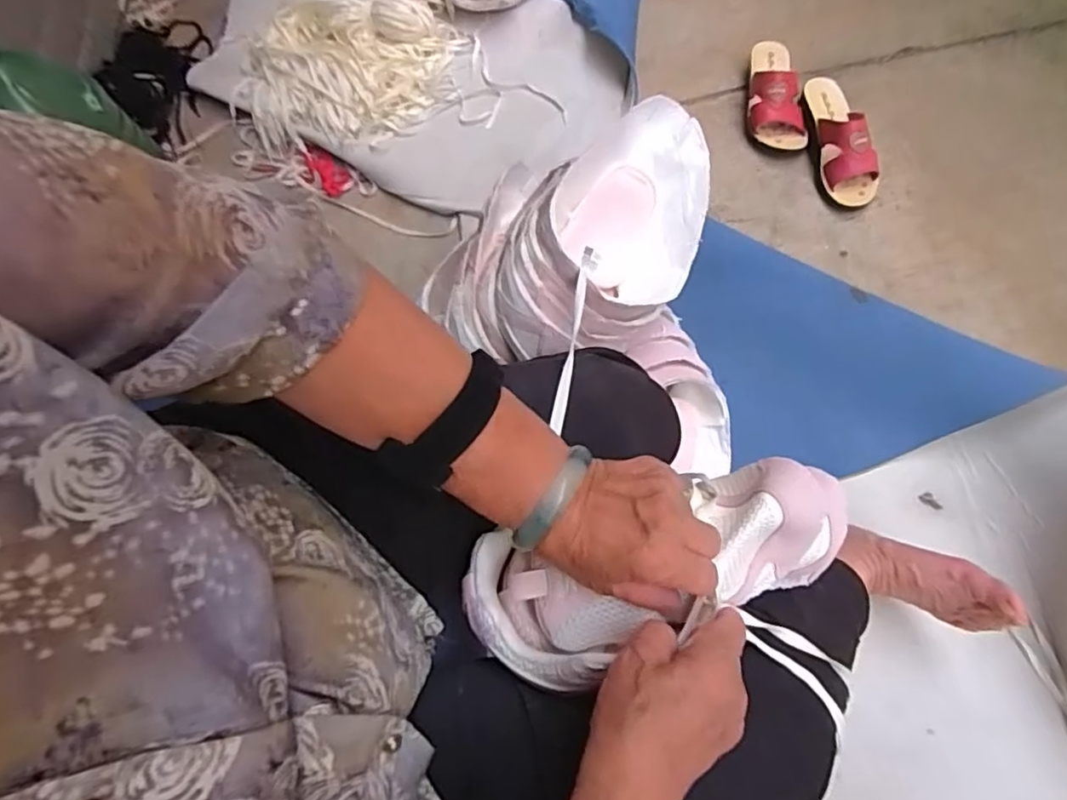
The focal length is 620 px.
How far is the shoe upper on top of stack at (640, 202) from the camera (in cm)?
59.2
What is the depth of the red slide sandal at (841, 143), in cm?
92.9
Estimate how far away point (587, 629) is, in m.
0.360
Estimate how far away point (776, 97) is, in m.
0.940
